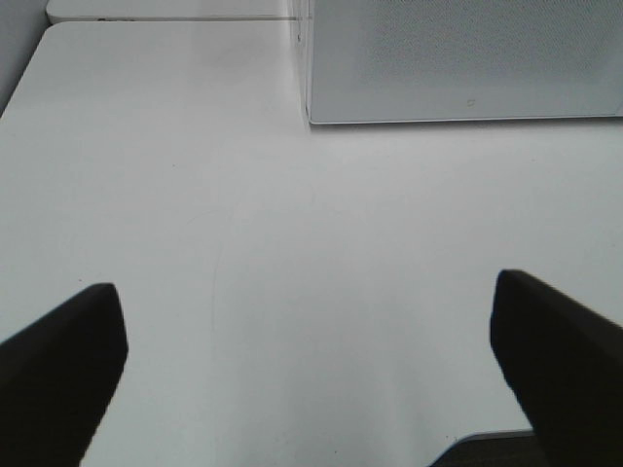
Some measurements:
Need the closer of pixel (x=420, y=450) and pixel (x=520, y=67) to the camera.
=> pixel (x=420, y=450)
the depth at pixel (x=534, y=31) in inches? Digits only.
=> 18.5
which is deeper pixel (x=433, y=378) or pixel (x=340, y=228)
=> pixel (x=340, y=228)
